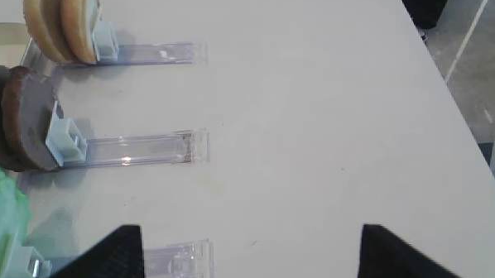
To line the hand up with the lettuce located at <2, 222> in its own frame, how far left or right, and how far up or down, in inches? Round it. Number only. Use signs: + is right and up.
(-7, -3)
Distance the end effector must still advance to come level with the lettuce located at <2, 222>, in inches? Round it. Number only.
6
